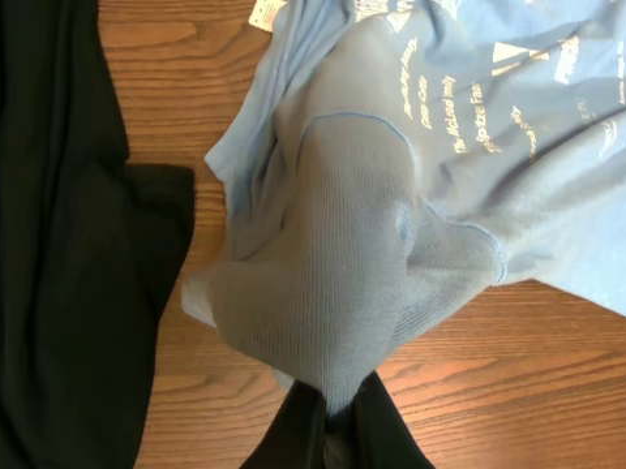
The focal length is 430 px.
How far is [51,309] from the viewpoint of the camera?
0.351 meters

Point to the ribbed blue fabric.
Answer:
(342, 275)

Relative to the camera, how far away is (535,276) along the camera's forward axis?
1.133 feet

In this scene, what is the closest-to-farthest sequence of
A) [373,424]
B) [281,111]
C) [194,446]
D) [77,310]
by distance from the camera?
[373,424], [281,111], [77,310], [194,446]

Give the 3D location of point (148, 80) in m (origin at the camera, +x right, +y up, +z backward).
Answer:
(-0.127, 0.120, -0.336)

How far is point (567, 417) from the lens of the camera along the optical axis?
370 millimetres

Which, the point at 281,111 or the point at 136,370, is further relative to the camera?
the point at 136,370

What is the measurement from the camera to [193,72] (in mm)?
335

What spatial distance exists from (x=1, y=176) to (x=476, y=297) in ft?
1.273

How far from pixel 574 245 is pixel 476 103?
144 mm

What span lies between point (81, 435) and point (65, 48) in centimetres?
30.9

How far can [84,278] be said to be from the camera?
13.56 inches

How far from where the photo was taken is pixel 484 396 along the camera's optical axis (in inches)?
14.51

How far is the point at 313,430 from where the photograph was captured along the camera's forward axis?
0.213ft

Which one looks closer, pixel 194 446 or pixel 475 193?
pixel 475 193

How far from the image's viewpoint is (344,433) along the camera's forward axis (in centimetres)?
8.1

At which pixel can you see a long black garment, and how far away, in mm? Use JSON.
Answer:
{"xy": [16, 235], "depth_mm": 337}

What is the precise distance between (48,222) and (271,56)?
213 mm

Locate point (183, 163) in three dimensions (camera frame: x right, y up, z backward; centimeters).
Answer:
(-10.2, 5.6, -34.4)
